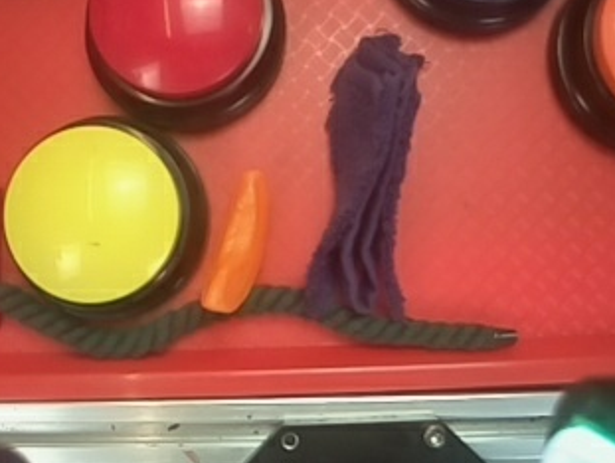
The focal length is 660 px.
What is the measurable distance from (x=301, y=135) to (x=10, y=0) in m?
0.148

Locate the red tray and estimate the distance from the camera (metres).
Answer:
[576, 222], 0.287 metres

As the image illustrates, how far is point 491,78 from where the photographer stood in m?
0.292

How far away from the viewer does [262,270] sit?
0.284 meters

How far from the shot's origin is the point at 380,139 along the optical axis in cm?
23.7

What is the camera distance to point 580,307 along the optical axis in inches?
11.15

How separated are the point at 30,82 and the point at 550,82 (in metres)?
0.235

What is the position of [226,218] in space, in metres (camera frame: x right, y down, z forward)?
(-0.035, -0.006, 0.284)

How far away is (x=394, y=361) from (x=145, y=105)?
0.489 ft

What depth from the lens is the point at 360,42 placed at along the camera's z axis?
0.270 metres

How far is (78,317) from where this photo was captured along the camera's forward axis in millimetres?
278

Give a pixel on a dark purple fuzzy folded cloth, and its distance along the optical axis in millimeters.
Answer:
[366,181], 241 millimeters

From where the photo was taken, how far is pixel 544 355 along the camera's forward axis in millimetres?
272

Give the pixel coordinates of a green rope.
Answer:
(103, 329)

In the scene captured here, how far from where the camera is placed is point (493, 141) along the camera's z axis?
0.290 meters

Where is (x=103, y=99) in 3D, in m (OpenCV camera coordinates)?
(-0.091, -0.059, 0.291)

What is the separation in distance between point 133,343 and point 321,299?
8.3cm
